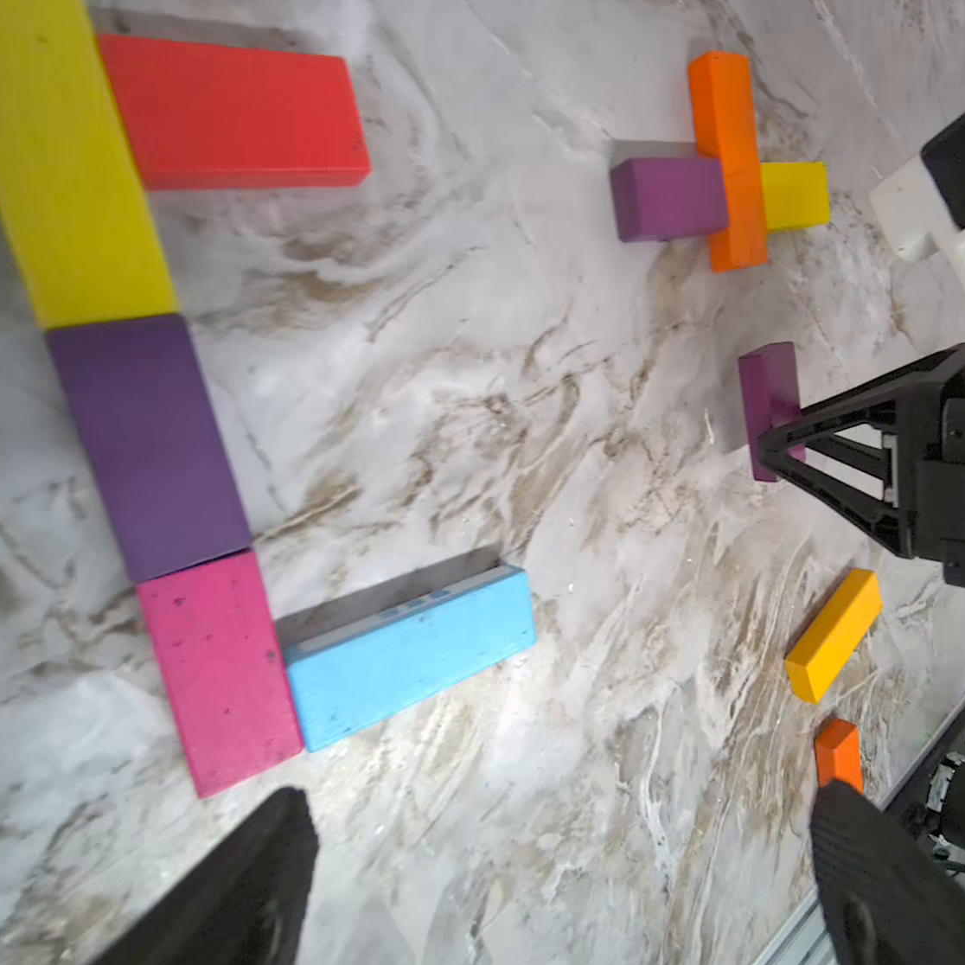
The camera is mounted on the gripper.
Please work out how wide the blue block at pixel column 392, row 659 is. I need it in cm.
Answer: approximately 3.1 centimeters
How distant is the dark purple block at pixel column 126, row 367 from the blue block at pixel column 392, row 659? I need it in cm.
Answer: approximately 10.6 centimeters
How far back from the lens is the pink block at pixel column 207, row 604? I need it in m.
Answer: approximately 0.156 meters
